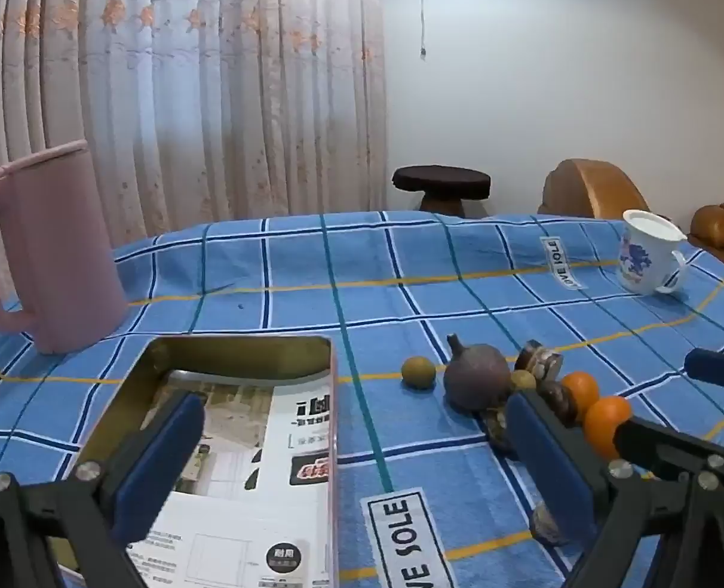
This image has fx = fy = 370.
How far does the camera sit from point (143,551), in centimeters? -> Roughly 14.0 cm from the viewpoint.
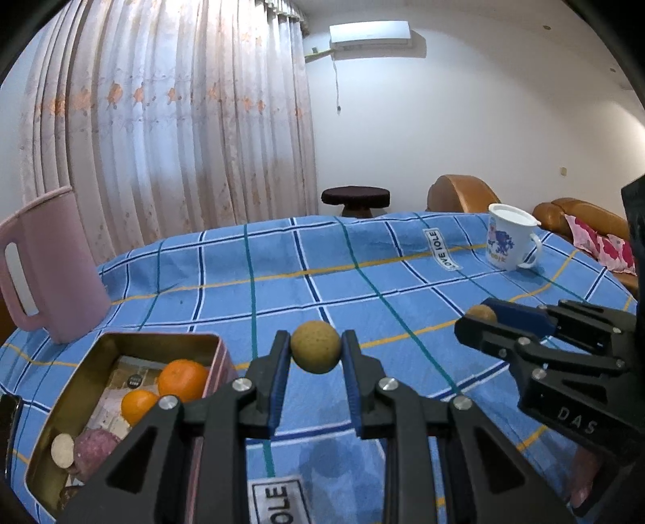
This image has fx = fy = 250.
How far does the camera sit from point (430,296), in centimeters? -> Roughly 29.1 cm from the viewpoint.
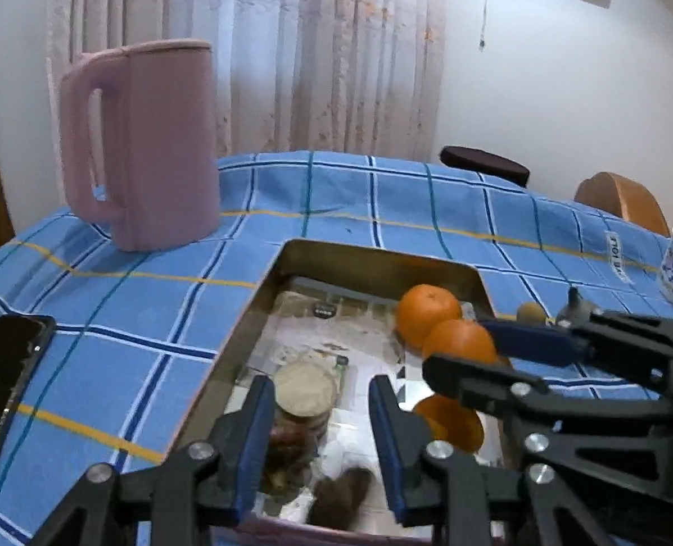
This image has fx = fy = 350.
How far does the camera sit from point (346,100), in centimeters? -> Roughly 144.3 cm from the viewpoint.
